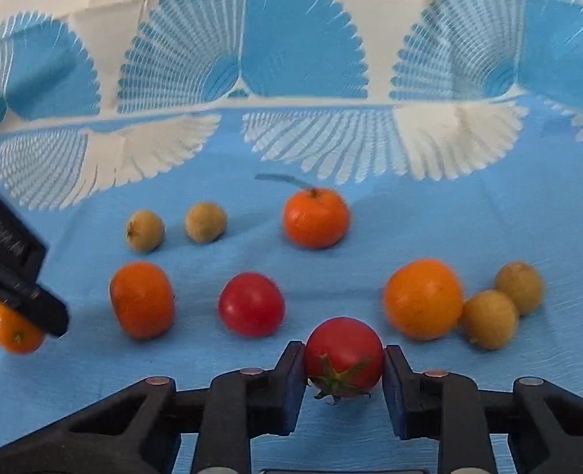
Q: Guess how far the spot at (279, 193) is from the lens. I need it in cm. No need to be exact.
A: 30 cm
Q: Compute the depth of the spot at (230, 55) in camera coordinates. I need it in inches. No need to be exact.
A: 16 in
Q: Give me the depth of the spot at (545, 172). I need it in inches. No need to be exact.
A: 11 in
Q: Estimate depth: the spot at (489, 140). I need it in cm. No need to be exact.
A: 31 cm
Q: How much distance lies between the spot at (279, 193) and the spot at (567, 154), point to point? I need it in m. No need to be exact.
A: 0.24 m
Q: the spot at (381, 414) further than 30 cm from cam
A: no
